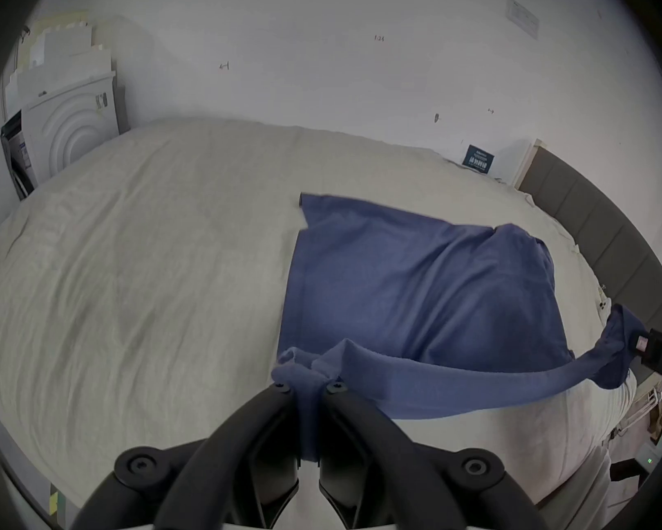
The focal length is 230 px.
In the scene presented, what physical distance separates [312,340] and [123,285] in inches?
9.57

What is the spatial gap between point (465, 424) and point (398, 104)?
1.119 metres

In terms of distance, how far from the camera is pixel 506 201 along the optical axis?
0.704 m

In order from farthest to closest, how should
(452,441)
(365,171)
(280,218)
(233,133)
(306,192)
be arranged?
1. (233,133)
2. (365,171)
3. (306,192)
4. (280,218)
5. (452,441)

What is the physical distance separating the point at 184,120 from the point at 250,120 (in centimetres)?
31.4

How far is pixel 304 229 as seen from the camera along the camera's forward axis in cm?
31.4

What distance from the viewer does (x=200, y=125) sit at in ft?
2.371

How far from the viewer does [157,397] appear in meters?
0.145

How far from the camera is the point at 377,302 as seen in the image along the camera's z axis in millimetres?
271

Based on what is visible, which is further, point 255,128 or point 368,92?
point 368,92

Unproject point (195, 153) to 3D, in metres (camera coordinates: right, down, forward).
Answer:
(-0.349, -0.300, 0.496)

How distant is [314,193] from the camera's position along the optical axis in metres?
0.420

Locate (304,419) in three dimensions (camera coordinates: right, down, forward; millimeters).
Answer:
(-10, 67, 85)

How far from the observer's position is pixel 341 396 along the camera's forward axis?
0.267 feet

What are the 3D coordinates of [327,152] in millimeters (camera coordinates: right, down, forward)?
(-6, -323, 617)

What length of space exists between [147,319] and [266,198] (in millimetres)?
272

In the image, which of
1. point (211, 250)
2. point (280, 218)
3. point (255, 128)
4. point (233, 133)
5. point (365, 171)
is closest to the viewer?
point (211, 250)

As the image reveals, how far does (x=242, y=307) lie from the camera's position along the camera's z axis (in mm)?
233

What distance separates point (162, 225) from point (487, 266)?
1.811ft

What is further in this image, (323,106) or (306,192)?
(323,106)

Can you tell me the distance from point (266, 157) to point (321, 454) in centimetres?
57.5

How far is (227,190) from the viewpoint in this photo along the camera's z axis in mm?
379

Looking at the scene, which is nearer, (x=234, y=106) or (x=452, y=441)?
(x=452, y=441)
